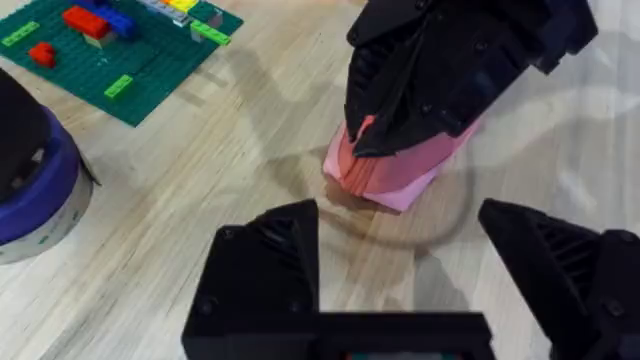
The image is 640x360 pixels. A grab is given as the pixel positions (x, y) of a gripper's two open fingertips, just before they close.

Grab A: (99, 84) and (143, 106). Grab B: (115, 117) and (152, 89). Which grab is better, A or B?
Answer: A

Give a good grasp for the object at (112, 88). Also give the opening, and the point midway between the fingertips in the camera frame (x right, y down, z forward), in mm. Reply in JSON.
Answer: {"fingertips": [[106, 85], [137, 103]], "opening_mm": 31, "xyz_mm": [-160, -73, 299]}

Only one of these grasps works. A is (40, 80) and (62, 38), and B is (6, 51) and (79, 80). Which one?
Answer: B

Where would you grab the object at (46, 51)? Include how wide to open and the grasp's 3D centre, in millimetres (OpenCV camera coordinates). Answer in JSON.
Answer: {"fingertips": [[20, 60], [72, 58]], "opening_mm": 38, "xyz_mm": [-225, -104, 303]}

